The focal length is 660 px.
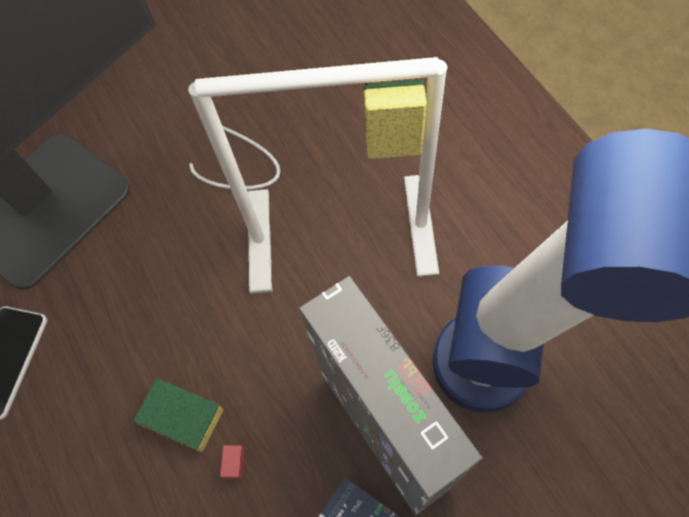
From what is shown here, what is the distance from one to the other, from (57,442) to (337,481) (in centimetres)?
36.3

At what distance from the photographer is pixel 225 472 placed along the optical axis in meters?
0.812

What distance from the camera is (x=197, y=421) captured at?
831mm

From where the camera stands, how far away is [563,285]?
0.464 metres

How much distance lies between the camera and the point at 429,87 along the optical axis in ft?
2.169

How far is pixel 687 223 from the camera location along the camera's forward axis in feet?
1.399

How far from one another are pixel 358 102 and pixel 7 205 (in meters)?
0.550

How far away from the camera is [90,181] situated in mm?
1007

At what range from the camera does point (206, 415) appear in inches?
32.81

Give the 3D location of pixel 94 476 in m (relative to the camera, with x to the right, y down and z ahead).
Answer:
(-0.312, 0.273, 0.841)

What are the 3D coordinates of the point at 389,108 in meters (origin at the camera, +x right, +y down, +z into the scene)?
(0.044, -0.147, 0.646)

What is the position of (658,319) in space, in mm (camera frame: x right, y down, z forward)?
(233, 45, 480)

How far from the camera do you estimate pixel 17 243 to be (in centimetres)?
97.1

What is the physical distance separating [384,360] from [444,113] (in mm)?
557

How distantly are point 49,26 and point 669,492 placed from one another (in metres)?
0.947

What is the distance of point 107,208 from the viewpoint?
986 millimetres
